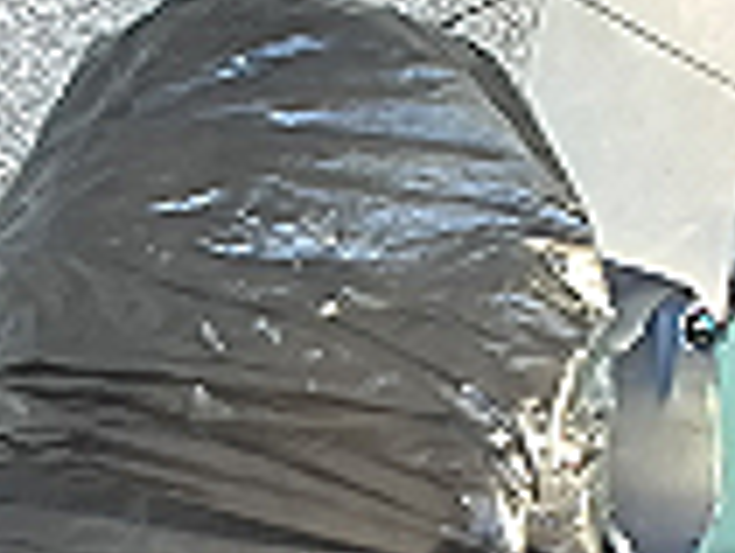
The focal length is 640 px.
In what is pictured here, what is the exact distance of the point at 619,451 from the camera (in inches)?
26.25

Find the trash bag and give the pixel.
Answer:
[290,283]

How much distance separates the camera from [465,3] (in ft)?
3.195

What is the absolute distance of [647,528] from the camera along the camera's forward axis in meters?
0.687

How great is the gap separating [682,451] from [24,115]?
835 millimetres

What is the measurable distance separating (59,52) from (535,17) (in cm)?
71.0

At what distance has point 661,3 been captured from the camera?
1147 mm

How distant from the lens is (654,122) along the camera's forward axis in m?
1.138

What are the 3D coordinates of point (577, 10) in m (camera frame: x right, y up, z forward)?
(0.351, 0.446, 1.063)

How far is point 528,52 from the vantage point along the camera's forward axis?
40.26 inches

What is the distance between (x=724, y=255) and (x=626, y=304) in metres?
0.666

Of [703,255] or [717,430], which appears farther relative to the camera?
[703,255]

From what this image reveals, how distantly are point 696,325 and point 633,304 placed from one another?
88mm

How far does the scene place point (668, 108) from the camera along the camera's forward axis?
1.153 metres

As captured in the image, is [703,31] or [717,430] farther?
[703,31]

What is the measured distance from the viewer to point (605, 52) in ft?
3.575

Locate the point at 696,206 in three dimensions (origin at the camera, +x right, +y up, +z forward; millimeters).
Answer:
(615, 131, 1185)
